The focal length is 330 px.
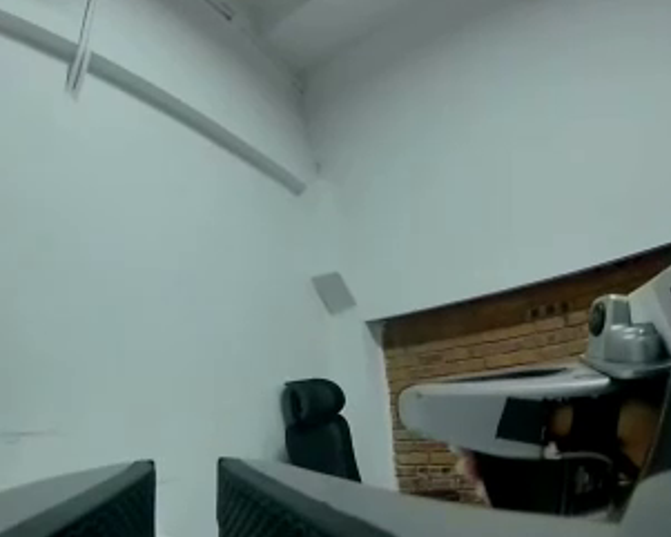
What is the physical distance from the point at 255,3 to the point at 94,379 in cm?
247.6

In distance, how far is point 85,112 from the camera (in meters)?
0.736

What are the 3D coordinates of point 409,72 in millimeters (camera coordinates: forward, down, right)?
(2006, -1150, 499)

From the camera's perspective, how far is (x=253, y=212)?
4.470 feet

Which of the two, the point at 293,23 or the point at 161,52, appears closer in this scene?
the point at 161,52

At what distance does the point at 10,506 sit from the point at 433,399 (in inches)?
6.43

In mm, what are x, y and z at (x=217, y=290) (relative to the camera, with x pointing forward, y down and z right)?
(1027, 69, -369)

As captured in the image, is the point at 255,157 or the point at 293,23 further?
the point at 293,23

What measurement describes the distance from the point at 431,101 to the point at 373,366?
4.724 feet

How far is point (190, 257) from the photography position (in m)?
0.961

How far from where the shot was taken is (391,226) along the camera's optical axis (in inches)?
70.51

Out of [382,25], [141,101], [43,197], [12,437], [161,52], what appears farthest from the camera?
[382,25]

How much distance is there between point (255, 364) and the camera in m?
1.101

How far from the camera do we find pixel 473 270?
1593 millimetres

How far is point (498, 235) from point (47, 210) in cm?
170.2

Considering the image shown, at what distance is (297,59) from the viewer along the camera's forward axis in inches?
89.33

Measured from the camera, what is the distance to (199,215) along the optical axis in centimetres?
105.8

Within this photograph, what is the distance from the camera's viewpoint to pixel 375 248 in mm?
1786

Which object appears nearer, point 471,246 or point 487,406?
point 487,406

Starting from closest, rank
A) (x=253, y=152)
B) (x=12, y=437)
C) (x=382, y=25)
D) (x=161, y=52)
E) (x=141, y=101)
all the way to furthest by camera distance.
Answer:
(x=12, y=437), (x=141, y=101), (x=161, y=52), (x=253, y=152), (x=382, y=25)

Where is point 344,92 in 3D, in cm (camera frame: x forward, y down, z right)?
(216.4, -112.8, 11.3)

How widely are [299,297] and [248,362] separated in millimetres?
486

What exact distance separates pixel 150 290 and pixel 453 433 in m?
0.830
